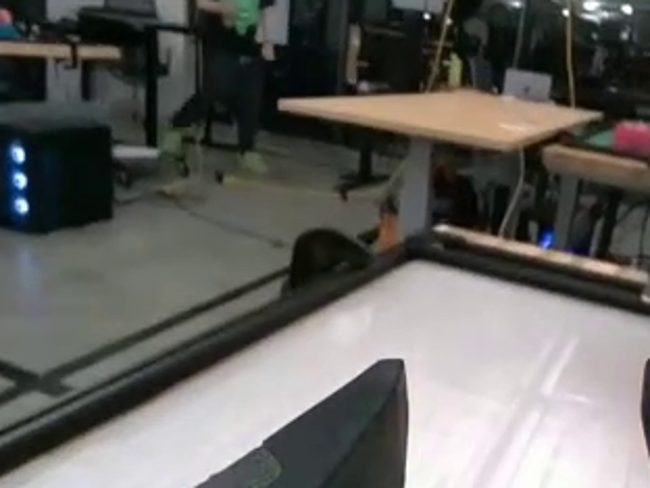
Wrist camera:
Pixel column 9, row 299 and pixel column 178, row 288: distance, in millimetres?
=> Approx. 457 mm.
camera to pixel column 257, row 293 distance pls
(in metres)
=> Approx. 2.266 m.
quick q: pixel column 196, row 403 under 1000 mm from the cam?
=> Yes.
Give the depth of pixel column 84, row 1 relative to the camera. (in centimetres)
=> Approx. 339.8 cm.
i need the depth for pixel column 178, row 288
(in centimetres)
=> Approx. 227.5 cm.
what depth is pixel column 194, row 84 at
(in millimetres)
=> Approx. 3882 mm.
